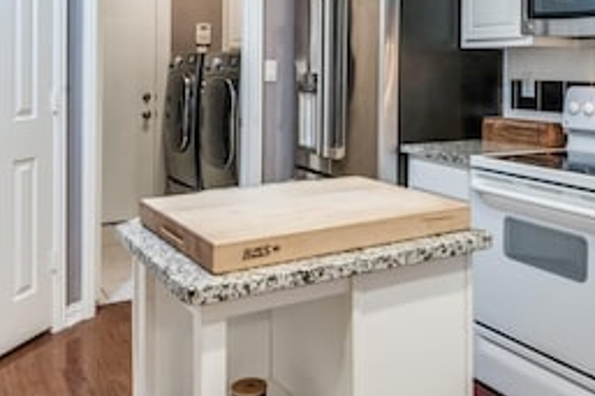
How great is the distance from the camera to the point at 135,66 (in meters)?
5.25

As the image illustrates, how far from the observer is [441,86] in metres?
3.17

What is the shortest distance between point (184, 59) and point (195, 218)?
3.85 metres

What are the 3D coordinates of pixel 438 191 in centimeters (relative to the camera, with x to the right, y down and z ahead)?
(61, -4, 295)

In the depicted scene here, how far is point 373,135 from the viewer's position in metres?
3.13

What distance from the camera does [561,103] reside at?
9.93 ft

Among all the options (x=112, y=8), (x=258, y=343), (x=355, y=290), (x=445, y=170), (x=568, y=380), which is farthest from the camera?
(x=112, y=8)

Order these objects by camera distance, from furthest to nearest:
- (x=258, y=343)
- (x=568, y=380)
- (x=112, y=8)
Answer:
(x=112, y=8)
(x=568, y=380)
(x=258, y=343)

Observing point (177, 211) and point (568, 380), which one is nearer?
point (177, 211)

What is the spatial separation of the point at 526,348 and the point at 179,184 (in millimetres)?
3338

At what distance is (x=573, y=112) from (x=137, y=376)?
6.94ft

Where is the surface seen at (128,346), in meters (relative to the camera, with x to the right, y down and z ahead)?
(-0.73, 0.63, 3.25)

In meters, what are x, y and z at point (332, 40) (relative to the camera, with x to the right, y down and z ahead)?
(0.18, -0.78, 3.31)

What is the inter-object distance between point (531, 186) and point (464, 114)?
0.94m

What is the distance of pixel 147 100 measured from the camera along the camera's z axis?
5.38 meters

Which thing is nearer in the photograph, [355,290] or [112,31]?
[355,290]

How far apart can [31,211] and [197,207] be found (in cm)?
196

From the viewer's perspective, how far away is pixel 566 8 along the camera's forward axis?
2.50 m

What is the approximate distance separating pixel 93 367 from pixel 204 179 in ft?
6.63

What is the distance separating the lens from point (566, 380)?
93.4 inches

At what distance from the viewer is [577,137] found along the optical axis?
288 cm

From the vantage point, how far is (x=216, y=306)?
120 centimetres
